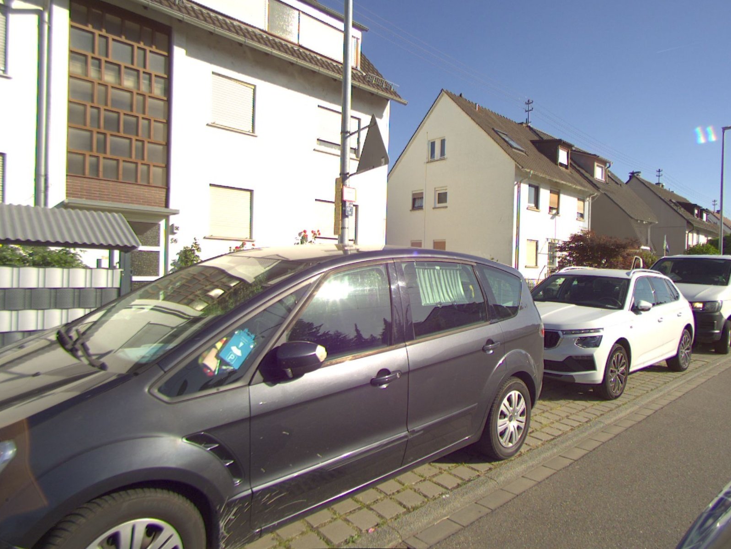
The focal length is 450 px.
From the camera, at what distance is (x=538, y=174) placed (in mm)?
22329

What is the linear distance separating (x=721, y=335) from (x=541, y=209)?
48.7 feet

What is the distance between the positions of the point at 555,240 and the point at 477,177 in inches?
219

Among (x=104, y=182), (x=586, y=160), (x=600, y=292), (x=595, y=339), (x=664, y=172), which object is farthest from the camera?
(x=664, y=172)

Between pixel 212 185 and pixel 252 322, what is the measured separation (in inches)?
340

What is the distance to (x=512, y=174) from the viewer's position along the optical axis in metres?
21.2

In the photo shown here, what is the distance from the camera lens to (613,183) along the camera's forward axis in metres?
29.4

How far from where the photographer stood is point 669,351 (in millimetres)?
6505

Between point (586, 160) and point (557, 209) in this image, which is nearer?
point (557, 209)

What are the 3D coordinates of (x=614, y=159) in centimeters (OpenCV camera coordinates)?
(1622, -720, 2942)

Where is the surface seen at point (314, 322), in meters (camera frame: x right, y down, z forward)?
(-0.49, 0.44, 4.32)

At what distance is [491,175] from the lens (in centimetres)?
2204

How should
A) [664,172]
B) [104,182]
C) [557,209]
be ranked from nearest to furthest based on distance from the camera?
[104,182] → [557,209] → [664,172]

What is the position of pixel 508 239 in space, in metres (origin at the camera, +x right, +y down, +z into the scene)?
(6.76, -1.62, 21.34)

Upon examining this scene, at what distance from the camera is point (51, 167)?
919cm

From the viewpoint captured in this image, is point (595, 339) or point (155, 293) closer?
point (155, 293)

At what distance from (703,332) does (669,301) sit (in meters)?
2.79

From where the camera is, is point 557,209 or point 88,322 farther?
point 557,209

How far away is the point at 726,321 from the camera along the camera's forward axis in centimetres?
861

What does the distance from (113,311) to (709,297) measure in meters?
10.0

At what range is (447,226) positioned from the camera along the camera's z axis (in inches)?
946

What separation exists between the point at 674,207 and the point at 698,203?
6.56 meters

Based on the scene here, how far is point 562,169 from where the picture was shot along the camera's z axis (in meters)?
24.3
